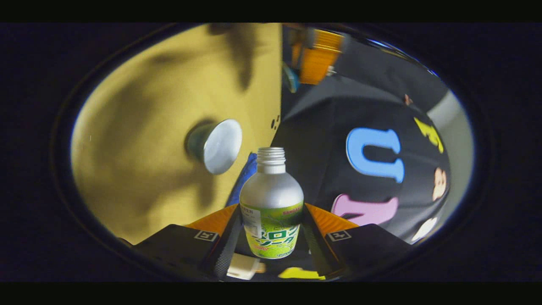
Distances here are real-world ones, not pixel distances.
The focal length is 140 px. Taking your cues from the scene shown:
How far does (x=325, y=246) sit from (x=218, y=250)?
0.067 metres

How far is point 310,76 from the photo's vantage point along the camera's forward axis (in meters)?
0.138

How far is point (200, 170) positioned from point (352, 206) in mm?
509

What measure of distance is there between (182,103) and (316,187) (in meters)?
0.513

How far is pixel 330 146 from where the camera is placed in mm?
544

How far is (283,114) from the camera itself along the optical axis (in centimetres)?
62.0

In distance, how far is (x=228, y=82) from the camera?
0.599ft

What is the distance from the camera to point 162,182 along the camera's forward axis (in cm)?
11.7

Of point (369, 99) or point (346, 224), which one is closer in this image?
point (346, 224)

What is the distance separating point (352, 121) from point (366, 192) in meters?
0.367

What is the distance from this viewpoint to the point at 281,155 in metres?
0.124

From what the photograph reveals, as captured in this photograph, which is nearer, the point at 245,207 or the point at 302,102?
the point at 245,207

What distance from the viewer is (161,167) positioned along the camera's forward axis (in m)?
0.113

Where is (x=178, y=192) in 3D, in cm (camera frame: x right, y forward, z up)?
(-13.0, 14.9, -5.8)

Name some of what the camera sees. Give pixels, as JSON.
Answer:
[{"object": "water bottle", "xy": [271, 203]}, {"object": "open teacup", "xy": [215, 145]}]

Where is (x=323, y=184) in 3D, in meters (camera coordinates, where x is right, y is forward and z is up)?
(0.200, 0.492, -0.126)

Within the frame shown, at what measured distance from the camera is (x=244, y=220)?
0.115 meters

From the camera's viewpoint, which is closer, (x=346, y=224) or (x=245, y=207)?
(x=346, y=224)
